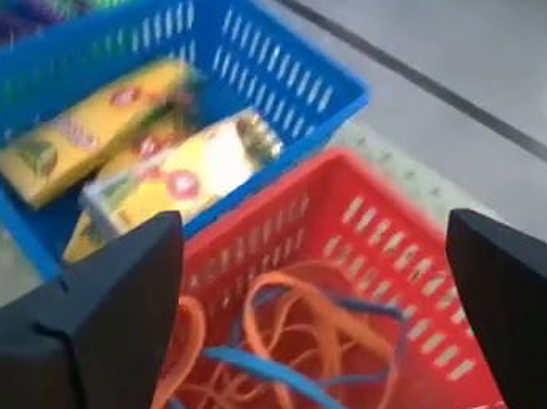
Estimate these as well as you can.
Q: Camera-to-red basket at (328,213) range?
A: It's about 0.215 m away.
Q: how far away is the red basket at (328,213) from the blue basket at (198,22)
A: My estimate is 0.128 m.
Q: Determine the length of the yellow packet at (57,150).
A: About 0.094 m.
